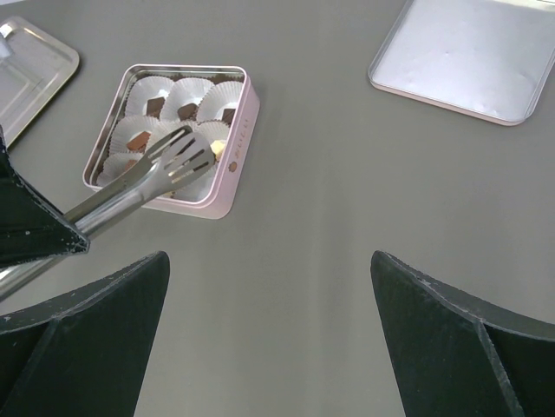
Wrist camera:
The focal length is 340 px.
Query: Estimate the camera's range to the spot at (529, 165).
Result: 34.5 centimetres
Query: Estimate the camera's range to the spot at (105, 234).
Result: 44.6 centimetres
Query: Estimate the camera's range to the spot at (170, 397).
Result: 35.9 centimetres
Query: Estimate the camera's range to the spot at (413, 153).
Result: 37.9 centimetres
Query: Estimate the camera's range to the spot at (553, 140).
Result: 34.7 centimetres
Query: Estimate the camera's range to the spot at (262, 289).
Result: 37.2 centimetres
